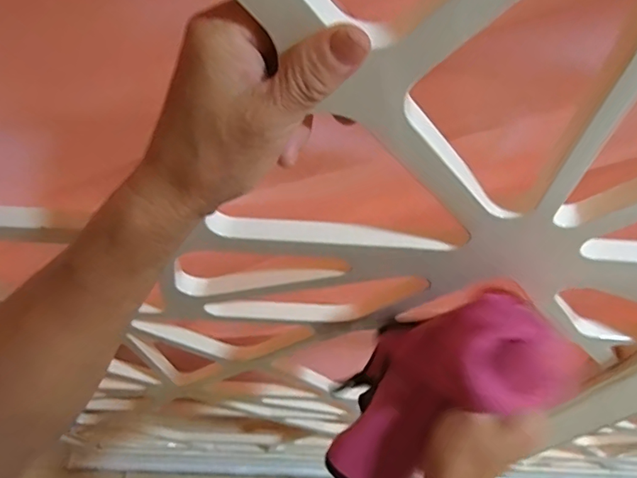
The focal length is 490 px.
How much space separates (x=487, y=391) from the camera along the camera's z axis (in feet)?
0.922

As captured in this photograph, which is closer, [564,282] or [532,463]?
[564,282]

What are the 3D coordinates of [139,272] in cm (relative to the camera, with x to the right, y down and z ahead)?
(-8.4, 1.5, 23.8)

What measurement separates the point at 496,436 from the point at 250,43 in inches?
10.05

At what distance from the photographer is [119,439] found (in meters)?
1.058

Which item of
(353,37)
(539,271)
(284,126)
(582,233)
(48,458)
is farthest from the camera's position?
(48,458)

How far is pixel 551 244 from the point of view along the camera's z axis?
0.296 m

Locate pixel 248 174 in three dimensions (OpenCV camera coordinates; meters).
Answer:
(-0.029, -0.027, 0.206)

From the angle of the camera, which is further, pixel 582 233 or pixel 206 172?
pixel 582 233

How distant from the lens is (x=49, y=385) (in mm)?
256

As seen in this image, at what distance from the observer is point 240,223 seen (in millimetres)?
320

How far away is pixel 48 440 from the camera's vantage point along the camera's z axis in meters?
0.281

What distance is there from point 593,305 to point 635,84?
32.6 centimetres

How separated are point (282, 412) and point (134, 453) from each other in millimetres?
499

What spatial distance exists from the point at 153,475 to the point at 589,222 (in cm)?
109.8

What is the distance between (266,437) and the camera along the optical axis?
99.0 cm

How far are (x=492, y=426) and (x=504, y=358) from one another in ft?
0.154

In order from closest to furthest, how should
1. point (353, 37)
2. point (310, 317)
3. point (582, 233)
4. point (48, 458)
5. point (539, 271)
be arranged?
1. point (353, 37)
2. point (582, 233)
3. point (539, 271)
4. point (310, 317)
5. point (48, 458)

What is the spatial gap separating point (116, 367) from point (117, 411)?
0.260 m

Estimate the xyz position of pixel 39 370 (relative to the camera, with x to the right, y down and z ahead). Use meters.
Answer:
(-0.138, 0.065, 0.252)

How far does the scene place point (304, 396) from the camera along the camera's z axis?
0.687 meters

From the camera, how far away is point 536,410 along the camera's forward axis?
289mm

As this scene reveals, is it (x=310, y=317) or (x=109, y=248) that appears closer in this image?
(x=109, y=248)
